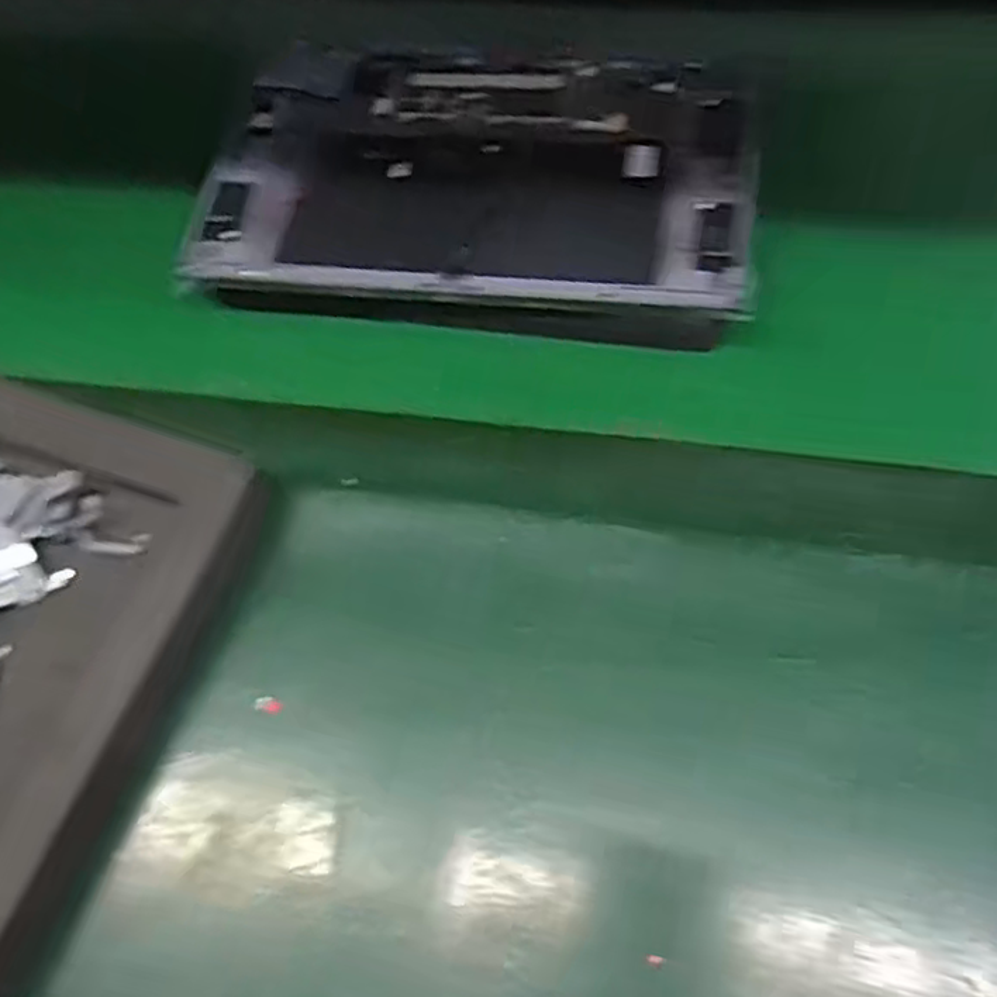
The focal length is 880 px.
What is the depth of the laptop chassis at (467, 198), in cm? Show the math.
Edge pixels: (202, 180), (757, 213)
Actual span ≈ 26.5 cm
Apparent span = √((757 - 202)² + (213 - 180)²) = 556 px
Distance from the camera = focal length × actual span / apparent span = 880 × 26.5 / 556 = 41.9 cm
